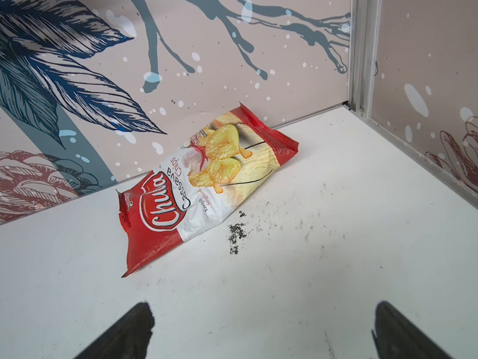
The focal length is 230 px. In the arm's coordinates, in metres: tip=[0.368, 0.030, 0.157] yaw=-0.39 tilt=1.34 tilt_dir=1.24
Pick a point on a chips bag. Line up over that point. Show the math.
Chips bag: at (191, 192)
Going straight down, the gripper lands: below the image
Offset right in the image ≈ -0.126 m
Offset up in the image ≈ 0.207 m
Image right, in the arm's axes = (cos(yaw), sin(yaw)) = (cos(-0.39), sin(-0.39)) = (0.925, -0.380)
Image up, in the arm's axes = (-sin(yaw), cos(yaw)) = (0.380, 0.925)
Move = offset right · image right + offset up · image up = -0.126 · (0.925, -0.380) + 0.207 · (0.380, 0.925) = (-0.038, 0.239) m
New position = tip + move = (0.368, 0.030) + (-0.038, 0.239) = (0.330, 0.269) m
Distance to move = √((-0.038)² + 0.239²) = 0.242 m
Lined up already (within 0.02 m)? 0.242 ≥ 0.02, so no
